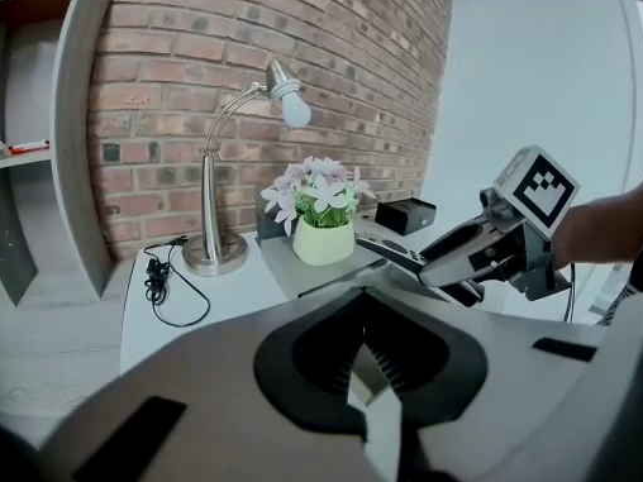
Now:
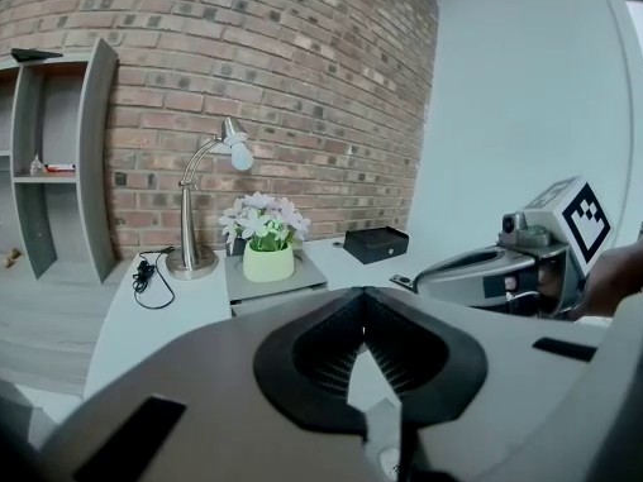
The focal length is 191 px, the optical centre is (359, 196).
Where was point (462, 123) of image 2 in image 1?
[479, 96]
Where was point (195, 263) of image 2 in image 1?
[222, 253]
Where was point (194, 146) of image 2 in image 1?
[211, 103]
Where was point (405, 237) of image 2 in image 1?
[433, 207]
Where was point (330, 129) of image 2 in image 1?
[361, 93]
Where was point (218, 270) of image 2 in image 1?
[251, 258]
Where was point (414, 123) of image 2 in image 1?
[431, 93]
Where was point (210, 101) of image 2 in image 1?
[233, 49]
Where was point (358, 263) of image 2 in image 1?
[397, 236]
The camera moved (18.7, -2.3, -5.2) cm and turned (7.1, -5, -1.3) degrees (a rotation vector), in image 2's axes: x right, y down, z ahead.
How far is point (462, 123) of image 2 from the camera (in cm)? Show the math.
In image 1: (479, 96)
Lens distortion: too large to triangulate
Depth ≈ 94.5 cm
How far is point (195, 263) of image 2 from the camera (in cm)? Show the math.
In image 1: (222, 253)
Lens distortion: too large to triangulate
Depth ≈ 42.1 cm
